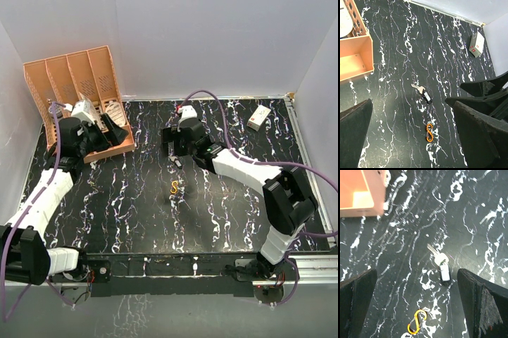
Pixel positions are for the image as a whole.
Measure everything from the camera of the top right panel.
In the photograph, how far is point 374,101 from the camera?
338 mm

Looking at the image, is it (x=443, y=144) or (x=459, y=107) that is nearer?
(x=459, y=107)

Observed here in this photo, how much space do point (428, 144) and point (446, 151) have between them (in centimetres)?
7.7

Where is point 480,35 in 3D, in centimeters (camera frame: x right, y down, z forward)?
(27.5, -23.8, 69.8)

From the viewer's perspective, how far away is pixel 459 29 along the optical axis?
0.66 meters

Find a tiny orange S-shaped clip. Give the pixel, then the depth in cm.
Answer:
(429, 132), 41.1 cm

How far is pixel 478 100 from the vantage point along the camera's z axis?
248 mm

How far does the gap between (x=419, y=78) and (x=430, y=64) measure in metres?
0.08

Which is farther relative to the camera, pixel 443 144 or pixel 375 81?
pixel 443 144

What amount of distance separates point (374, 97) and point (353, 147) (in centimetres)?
25.3

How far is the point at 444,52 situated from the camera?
55.2 centimetres

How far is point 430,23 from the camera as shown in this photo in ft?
1.78

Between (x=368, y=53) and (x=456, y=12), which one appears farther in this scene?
(x=456, y=12)

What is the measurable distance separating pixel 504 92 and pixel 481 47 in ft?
1.68

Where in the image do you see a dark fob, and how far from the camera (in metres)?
[427, 98], 0.441 metres

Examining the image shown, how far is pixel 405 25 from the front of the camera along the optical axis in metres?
0.46

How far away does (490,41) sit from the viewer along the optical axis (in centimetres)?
84.0

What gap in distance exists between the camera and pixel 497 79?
31.9cm

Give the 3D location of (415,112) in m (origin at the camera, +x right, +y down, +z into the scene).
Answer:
(-0.024, 0.083, 0.406)
